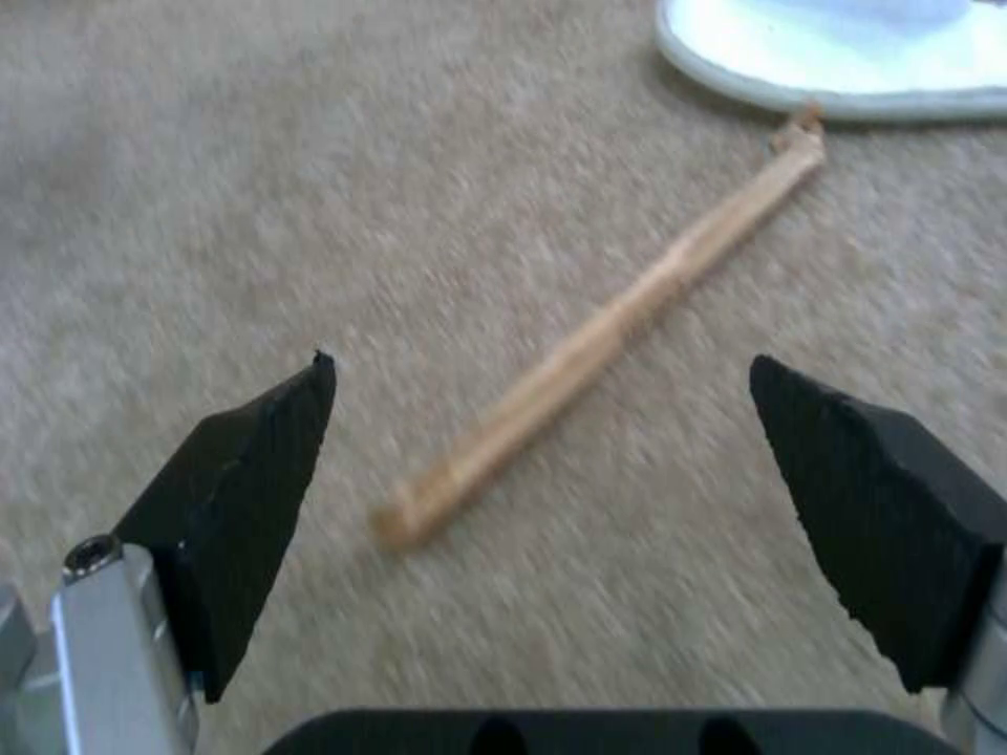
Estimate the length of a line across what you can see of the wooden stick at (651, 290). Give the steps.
Actual span ≈ 24.3 cm
Opposite edges: (380, 542), (821, 133)
Apparent span = sqrt((821 - 380)^2 + (542 - 133)^2) = 601 px
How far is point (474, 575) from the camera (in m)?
0.166
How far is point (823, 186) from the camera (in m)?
0.248
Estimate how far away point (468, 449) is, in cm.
16.9
